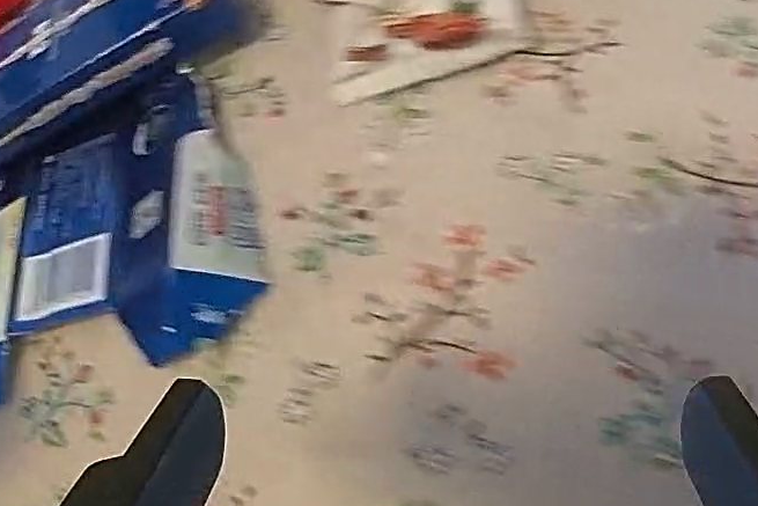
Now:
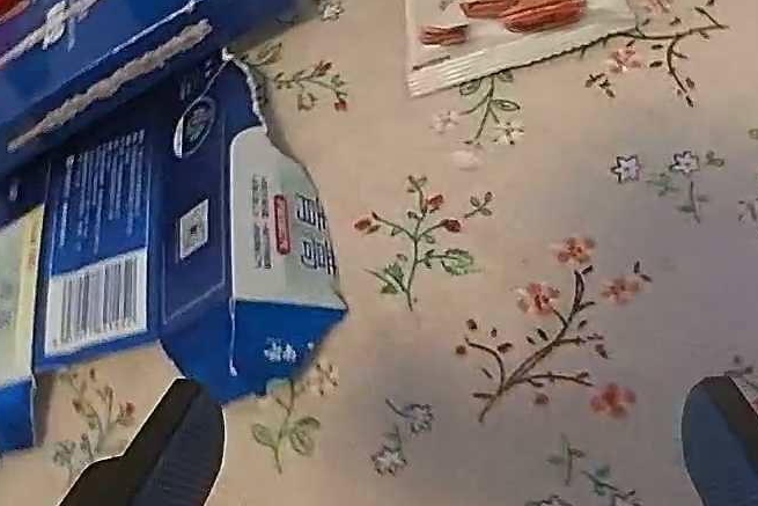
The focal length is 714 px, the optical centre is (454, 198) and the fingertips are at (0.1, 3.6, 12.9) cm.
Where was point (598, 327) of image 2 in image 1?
[483, 302]
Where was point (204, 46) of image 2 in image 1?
[165, 61]
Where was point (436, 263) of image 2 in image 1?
[347, 246]
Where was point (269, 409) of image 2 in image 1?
[200, 366]
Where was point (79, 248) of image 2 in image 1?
[52, 232]
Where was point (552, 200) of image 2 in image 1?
[449, 194]
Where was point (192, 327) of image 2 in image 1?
[140, 296]
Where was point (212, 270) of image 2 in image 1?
[159, 248]
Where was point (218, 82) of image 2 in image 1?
[175, 92]
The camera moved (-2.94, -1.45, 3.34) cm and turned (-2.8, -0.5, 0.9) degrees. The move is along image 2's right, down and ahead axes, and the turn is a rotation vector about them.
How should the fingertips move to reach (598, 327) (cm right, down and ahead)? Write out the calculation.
Match in image 1: (483, 302)
Lens distortion: small
With the camera's turn undone = (483, 302) rotated by (2.8, 0.5, -0.9) degrees = (490, 266)
Parallax in x = 490 - 598 = -108 px
Pixels from centre = 490 - 454 = 36 px
Depth = (focal length * move right - pixels from centre * move ahead) / parallax = (714 * (-2.94) - 36 * 3.34) / (-108) = (-2099.16 - 120.24) / (-108) = -2219.4 / (-108) = 20.6 cm
Right of the camera ≈ 4.3 cm
Down from the camera ≈ 3.8 cm
Offset = (right, down, depth) - fingertips = (4.3, 3.8, 20.6) - (0.1, 3.6, 12.9) = (4.2, 0.2, 7.7) cm
Between the fingers? no
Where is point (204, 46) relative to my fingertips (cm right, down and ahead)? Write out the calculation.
Match in image 1: (165, 61)
Lens distortion: too large to triangulate
Depth by eye ≈ 24.4 cm
Right of the camera ≈ -9.1 cm
Down from the camera ≈ -5.5 cm
Offset = (right, down, depth) - fingertips = (-9.1, -5.5, 24.4) - (0.1, 3.6, 12.9) = (-9.2, -9.1, 11.5) cm
Between the fingers? no
